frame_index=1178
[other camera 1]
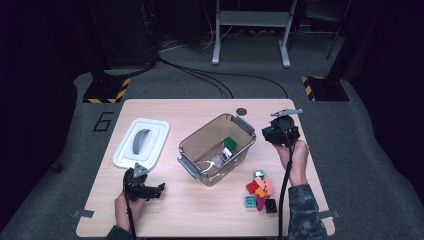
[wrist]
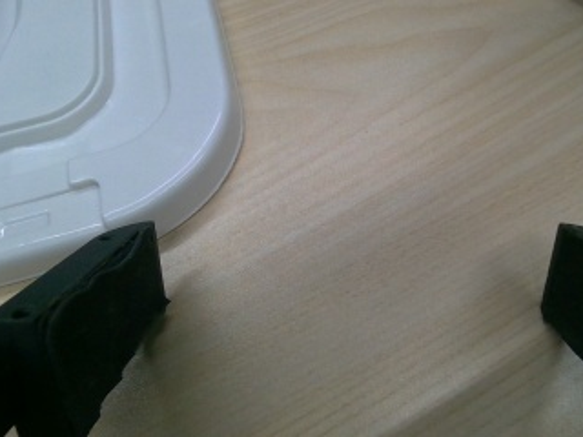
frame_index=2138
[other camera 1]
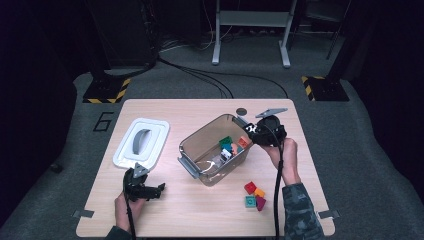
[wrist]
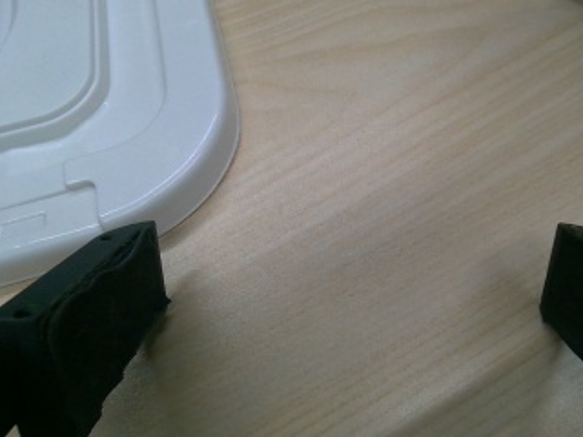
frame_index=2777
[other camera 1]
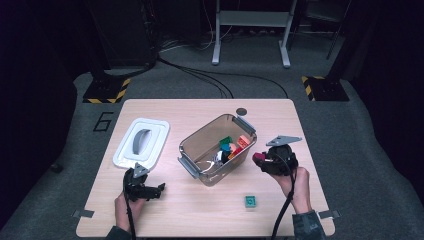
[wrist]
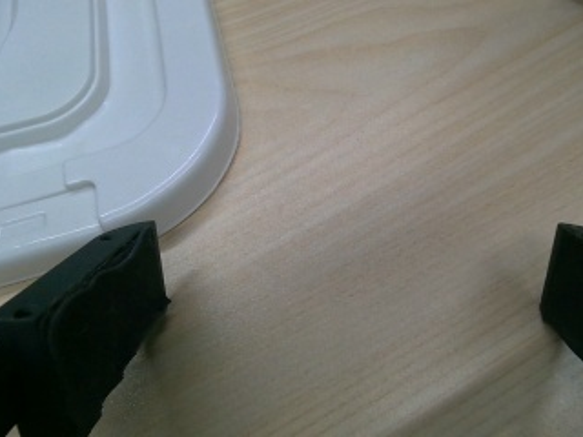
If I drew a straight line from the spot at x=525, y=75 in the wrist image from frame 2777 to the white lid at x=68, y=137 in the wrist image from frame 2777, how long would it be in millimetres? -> Straight line: 145 mm.
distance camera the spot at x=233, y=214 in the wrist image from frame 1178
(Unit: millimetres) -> Roughly 111 mm.
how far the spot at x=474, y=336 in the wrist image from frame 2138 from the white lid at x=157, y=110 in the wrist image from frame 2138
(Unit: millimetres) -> 102 mm or so.
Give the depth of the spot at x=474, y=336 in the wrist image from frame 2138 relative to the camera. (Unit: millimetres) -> Roughly 92 mm.
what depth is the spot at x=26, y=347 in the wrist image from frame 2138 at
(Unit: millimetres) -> 58 mm.
